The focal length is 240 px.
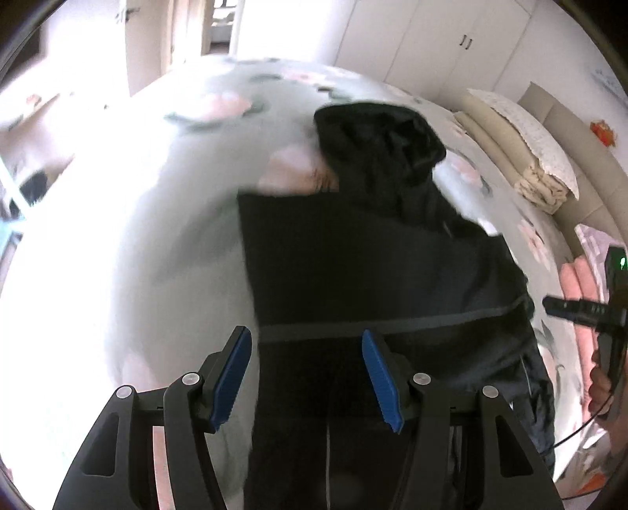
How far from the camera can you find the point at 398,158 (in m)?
0.388

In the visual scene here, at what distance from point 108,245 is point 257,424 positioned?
10.12 inches

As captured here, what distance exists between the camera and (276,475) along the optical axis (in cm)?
14.6

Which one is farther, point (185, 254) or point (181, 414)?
point (185, 254)

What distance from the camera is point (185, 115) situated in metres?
0.381

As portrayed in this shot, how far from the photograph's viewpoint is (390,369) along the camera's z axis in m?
0.082

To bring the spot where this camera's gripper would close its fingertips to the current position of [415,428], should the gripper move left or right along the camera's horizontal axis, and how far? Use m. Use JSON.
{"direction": "right", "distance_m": 0.032}

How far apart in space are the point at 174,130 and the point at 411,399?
50.4 cm

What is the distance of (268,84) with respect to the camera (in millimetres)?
546

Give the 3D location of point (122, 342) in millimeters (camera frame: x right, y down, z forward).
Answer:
(-179, 70, 173)

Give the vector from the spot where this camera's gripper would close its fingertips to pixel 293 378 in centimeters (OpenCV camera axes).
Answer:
(-1.3, 5.7, 5.8)

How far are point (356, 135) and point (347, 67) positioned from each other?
152.9cm

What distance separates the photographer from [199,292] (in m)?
0.221

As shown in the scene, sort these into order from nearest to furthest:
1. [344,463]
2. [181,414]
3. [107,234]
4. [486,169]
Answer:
[181,414] → [344,463] → [107,234] → [486,169]

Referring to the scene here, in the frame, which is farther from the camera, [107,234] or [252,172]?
[252,172]

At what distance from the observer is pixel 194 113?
1.279ft

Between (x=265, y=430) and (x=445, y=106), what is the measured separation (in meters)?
2.241

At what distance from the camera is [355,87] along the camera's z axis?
2.295ft

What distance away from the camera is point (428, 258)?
259 mm

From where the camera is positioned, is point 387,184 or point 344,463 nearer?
point 344,463

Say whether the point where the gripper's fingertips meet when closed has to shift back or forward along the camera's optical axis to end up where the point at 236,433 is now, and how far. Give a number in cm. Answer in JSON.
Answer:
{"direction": "forward", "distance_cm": 3.5}

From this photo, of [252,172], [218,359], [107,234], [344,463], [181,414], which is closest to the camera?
[181,414]

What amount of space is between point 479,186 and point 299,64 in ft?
2.815

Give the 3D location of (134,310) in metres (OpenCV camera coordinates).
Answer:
(-0.173, 0.040, 0.192)

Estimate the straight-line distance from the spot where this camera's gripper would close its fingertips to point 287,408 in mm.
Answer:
98

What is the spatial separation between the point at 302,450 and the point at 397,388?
0.488 feet

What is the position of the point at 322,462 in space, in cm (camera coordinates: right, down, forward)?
(1.1, 16.1, 15.5)
